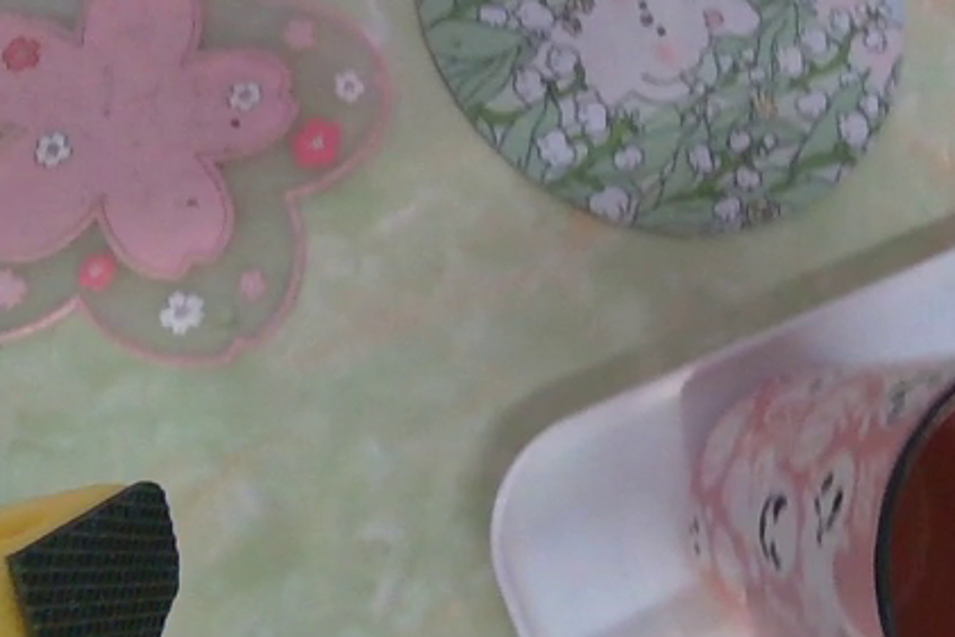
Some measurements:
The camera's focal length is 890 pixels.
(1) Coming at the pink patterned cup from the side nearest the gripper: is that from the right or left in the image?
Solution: left
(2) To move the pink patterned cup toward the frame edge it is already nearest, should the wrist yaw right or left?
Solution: left
